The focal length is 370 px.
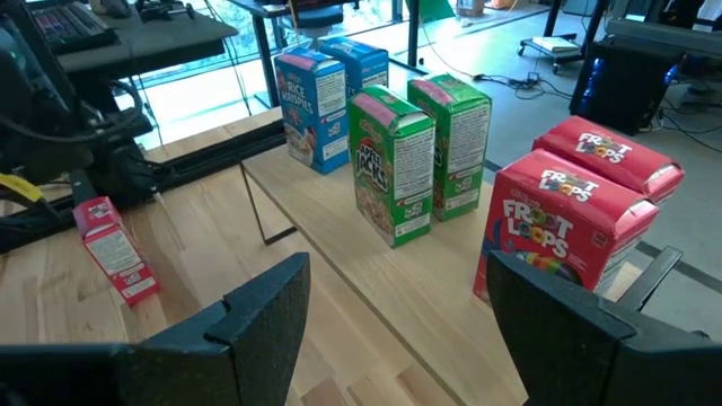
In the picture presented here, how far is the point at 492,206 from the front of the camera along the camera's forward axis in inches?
9.33

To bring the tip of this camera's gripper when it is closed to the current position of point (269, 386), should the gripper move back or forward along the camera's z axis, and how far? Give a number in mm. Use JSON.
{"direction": "back", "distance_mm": 33}

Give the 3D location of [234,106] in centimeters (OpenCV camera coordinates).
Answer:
(-104.9, -76.3, 284.8)

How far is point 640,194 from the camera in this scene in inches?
7.41

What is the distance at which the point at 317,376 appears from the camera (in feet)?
1.302

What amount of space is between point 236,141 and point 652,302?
161.7 centimetres

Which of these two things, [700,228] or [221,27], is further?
[700,228]

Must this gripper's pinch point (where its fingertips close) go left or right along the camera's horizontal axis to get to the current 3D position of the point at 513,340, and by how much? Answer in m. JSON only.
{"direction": "right", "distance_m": 0.025}

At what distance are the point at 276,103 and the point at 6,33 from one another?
263.0cm

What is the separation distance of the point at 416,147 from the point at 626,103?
2676mm

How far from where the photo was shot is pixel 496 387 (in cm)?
23.9

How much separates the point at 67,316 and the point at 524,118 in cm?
262.8

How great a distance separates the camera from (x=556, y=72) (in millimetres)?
3113

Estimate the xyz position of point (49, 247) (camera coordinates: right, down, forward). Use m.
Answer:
(-0.499, 0.067, 0.565)

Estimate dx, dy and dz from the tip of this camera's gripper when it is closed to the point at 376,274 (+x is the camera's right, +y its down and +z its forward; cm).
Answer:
(-0.4, 4.2, 20.6)

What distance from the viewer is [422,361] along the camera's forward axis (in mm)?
259

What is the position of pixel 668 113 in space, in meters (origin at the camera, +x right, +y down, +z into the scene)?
(2.115, -0.642, 2.557)

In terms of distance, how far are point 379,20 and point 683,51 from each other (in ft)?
8.190

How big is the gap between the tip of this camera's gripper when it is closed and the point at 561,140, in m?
0.179

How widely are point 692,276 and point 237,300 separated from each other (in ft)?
6.551

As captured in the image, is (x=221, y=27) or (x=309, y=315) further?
(x=221, y=27)

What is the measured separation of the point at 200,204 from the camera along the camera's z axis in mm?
633

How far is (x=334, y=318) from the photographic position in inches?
17.78

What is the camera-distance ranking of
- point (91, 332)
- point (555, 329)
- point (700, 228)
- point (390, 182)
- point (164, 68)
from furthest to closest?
point (700, 228) → point (164, 68) → point (91, 332) → point (390, 182) → point (555, 329)

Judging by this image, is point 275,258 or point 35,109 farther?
point 275,258

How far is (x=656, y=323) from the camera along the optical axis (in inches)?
2.47

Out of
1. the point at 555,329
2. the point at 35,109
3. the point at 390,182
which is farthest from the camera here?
the point at 35,109
